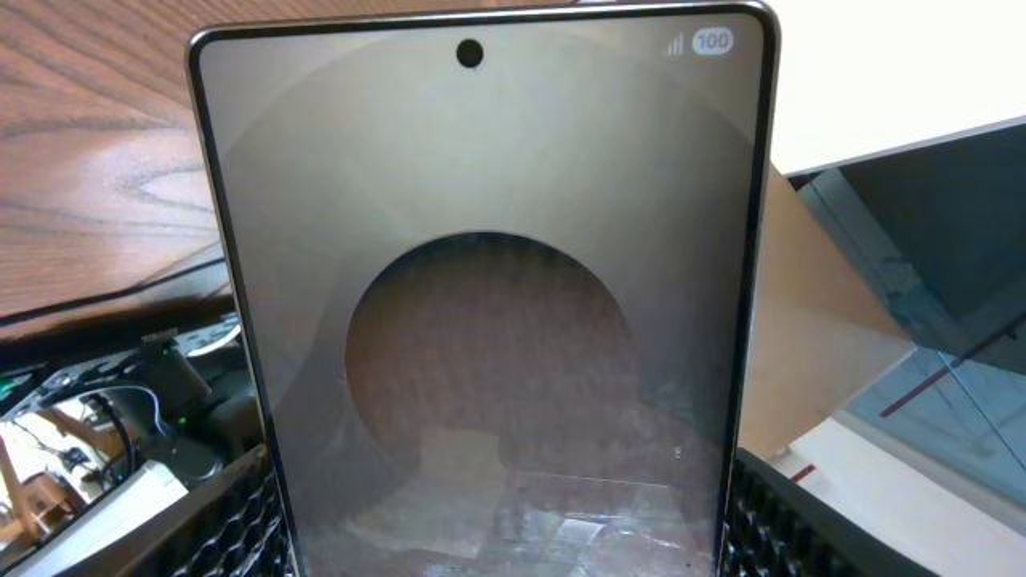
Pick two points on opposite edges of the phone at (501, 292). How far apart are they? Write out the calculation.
Actual size ~ 7.7 cm
Opposite edges: (236, 299), (752, 287)
Apparent size = sqrt((752 - 236)**2 + (299 - 287)**2) = 516 px
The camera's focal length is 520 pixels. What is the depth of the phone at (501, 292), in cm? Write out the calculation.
Depth = focal length * actual size / apparent size = 520 * 7.7 / 516 = 7.8 cm
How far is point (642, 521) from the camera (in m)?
0.088
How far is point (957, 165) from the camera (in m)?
0.811
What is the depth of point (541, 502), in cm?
8.8
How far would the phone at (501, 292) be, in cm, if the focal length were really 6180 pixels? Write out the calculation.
Depth = focal length * actual size / apparent size = 6180 * 7.7 / 516 = 92.2 cm
